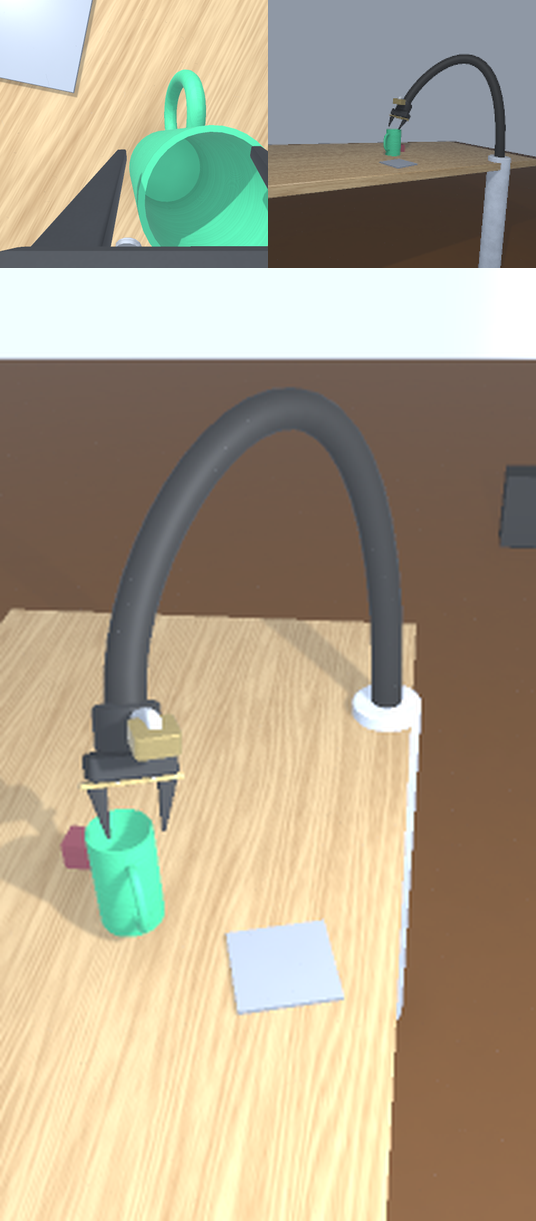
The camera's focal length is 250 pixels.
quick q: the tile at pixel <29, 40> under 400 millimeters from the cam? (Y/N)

Y.

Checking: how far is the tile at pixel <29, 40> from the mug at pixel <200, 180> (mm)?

Approximately 188 millimeters.

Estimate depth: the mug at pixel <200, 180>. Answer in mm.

Approximately 213 millimeters.

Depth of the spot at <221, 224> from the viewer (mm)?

Approximately 142 millimeters.

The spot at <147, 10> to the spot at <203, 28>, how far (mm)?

Approximately 54 millimeters.

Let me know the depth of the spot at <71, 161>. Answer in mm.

Approximately 217 millimeters.

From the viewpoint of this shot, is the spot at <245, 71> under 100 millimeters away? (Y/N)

N.

